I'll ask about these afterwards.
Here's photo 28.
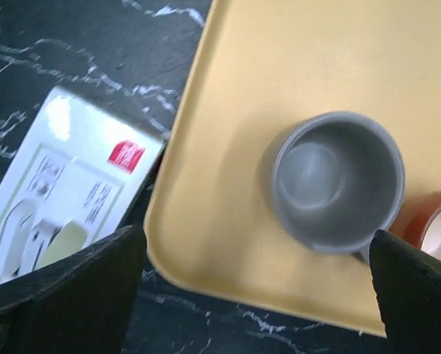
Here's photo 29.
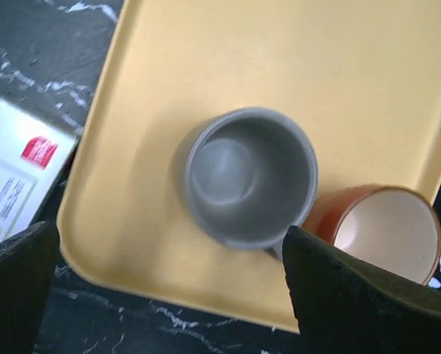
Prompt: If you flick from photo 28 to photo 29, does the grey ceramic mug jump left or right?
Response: left

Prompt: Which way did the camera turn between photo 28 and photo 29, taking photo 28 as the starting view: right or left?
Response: right

